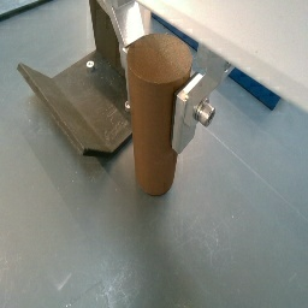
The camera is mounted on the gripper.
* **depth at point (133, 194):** 185 millimetres
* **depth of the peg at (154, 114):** 122 millimetres
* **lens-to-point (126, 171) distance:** 195 millimetres
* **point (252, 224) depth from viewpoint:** 178 millimetres
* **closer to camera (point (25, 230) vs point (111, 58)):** point (25, 230)
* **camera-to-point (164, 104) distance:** 116 millimetres
